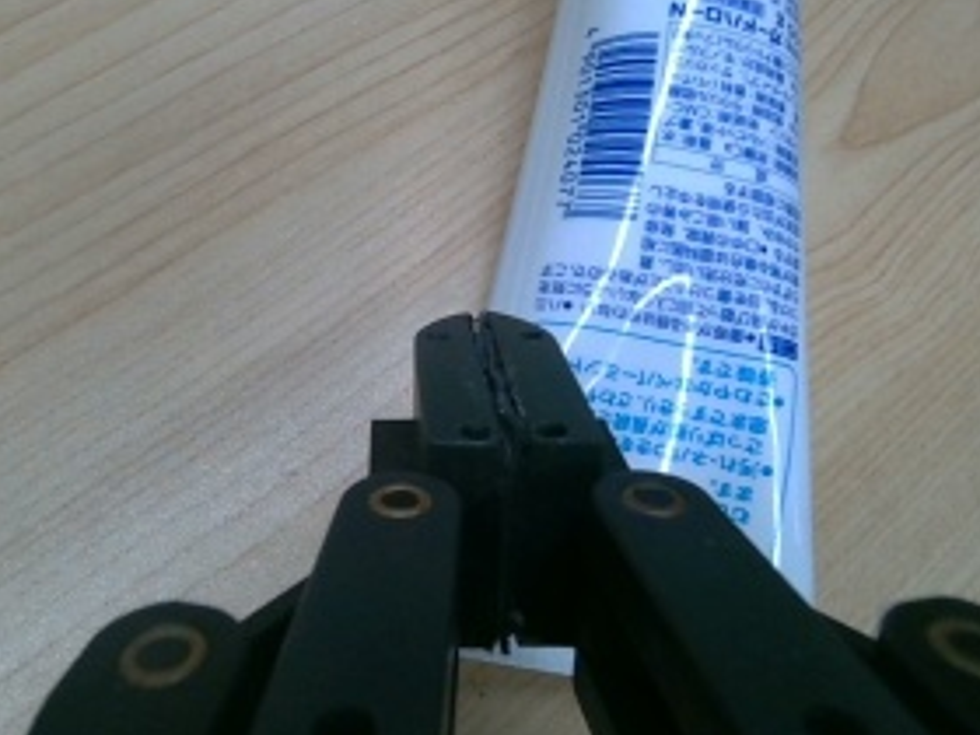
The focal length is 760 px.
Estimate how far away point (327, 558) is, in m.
0.06
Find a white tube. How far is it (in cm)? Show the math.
Position in the image: (652, 264)
Edges: (501, 262), (798, 254)
Size in pixels = sqrt((798 - 501)**2 + (262 - 254)**2) = 297 px
Real size ~ 4.6 cm
Depth = focal length * real size / size in pixels = 760 * 4.6 / 297 = 11.8 cm
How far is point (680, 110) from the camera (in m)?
0.12
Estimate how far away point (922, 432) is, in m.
0.13
